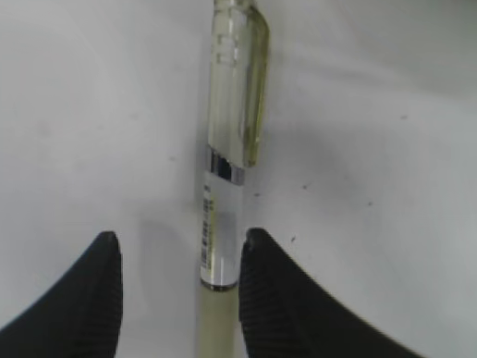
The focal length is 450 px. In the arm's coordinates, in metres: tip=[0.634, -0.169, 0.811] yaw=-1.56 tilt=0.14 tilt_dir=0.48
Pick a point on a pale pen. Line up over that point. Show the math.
Pale pen: pixel (228, 157)
Spot straight below the gripper: (181, 209)
Error right in the picture ≈ 0.014 m
Error up in the picture ≈ 0.020 m
Picture right, in the arm's axes = (cos(yaw), sin(yaw)) = (cos(-1.56), sin(-1.56)) = (0.011, -1.000)
Picture up, in the arm's axes = (-sin(yaw), cos(yaw)) = (1.000, 0.011)
Move = error right * picture right + error up * picture up = 0.014 * (0.011, -1.000) + 0.020 * (1.000, 0.011) = (0.020, -0.014) m
Target = tip + move = (0.634, -0.169) + (0.020, -0.014) = (0.654, -0.183) m
Length of the move = sqrt(0.020^2 + (-0.014)^2) = 0.024 m
Lined up to begin with (within 0.02 m)? 0.024 >= 0.02, so no
